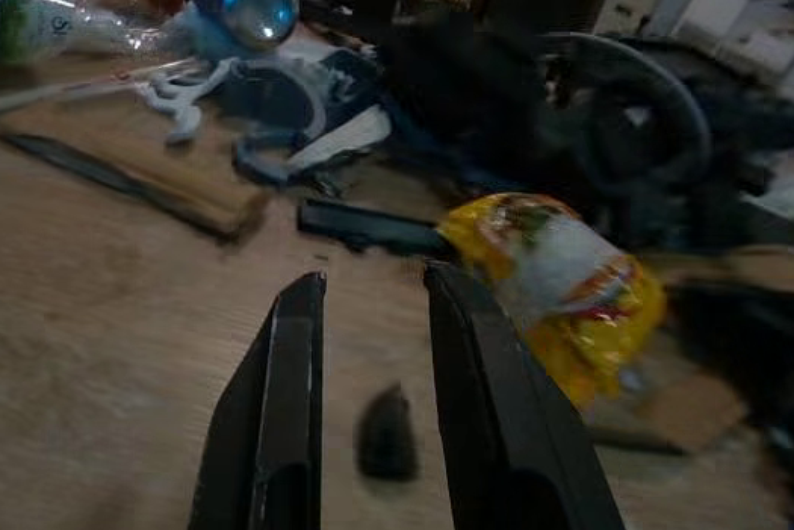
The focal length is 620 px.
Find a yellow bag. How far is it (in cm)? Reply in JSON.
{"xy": [557, 283], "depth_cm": 25.1}
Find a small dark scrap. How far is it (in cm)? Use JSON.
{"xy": [383, 435], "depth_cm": 21.0}
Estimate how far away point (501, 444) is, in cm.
6.9
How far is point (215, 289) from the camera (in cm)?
25.5
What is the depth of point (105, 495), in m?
0.169
